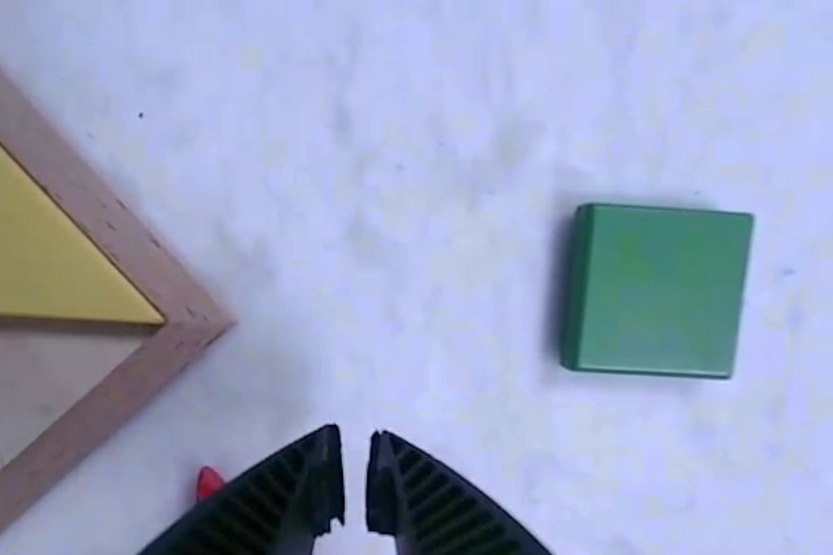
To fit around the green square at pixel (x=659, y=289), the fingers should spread 3.5 centimetres.
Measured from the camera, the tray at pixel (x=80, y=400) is 14.3 centimetres away.
